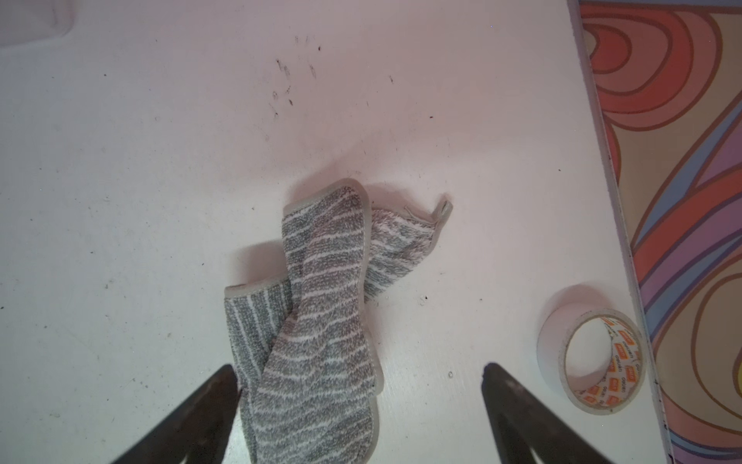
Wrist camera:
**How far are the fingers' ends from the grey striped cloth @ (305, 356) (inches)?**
The fingertips are 4.1 in from the grey striped cloth @ (305, 356).

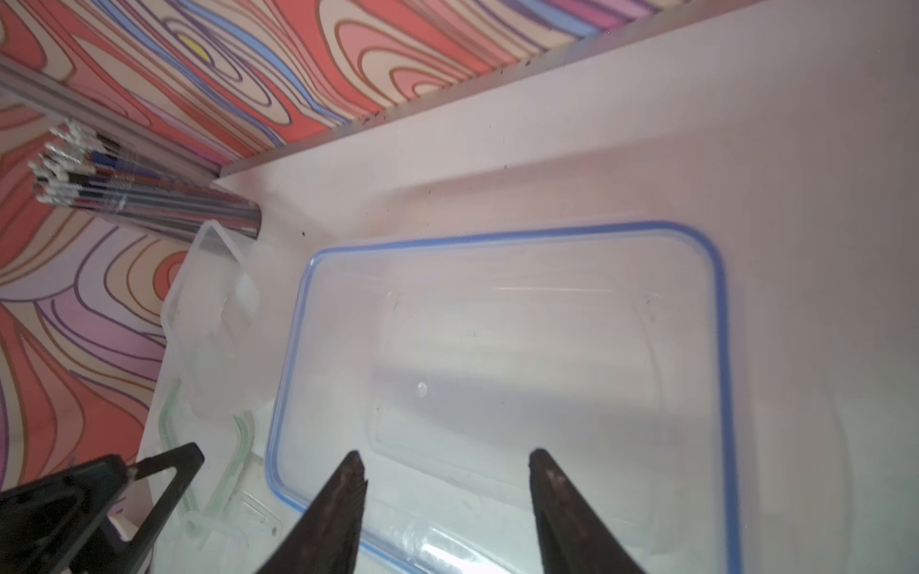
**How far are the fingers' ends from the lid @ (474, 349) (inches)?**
The fingertips are 5.9 in from the lid @ (474, 349).

